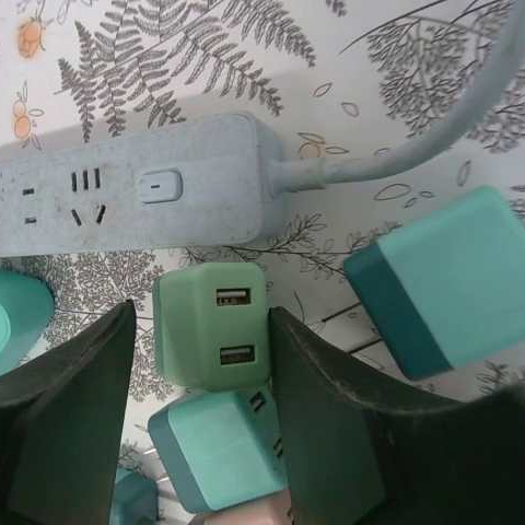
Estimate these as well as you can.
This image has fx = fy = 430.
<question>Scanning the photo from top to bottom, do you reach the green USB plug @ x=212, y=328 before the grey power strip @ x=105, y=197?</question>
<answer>no</answer>
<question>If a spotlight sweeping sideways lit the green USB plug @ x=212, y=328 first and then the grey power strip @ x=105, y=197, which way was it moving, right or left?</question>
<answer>left</answer>
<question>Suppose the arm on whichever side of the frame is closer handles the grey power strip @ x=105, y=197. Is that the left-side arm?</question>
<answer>yes</answer>
